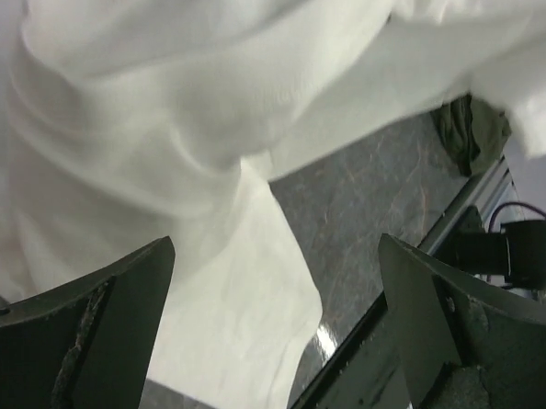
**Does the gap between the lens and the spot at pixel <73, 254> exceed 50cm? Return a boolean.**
false

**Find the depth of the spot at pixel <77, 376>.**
about 8.0cm

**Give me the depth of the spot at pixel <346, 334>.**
about 38.2cm

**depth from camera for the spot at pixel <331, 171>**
about 39.7cm

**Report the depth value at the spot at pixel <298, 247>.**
about 35.0cm

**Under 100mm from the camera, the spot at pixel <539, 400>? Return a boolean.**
true

